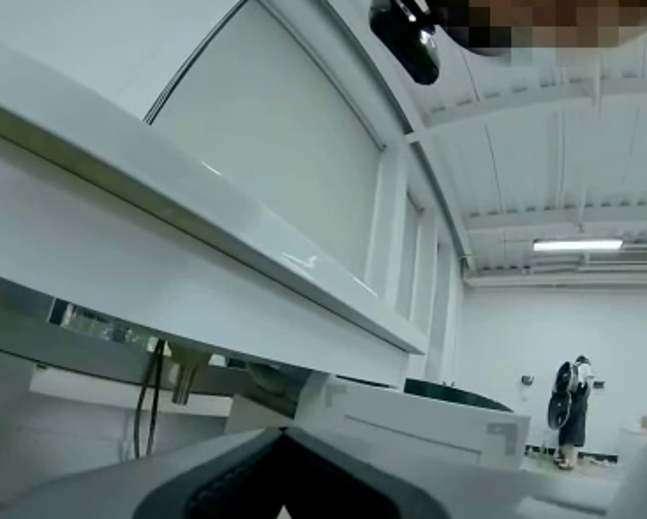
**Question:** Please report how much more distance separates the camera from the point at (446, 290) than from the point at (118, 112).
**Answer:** approximately 3.46 m

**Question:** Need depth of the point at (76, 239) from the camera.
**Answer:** approximately 0.15 m

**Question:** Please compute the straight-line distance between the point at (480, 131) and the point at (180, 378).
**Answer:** approximately 3.07 m

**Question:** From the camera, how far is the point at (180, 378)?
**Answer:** approximately 0.42 m

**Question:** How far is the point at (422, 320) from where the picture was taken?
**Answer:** approximately 2.69 m

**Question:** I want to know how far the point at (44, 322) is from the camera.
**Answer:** approximately 0.35 m

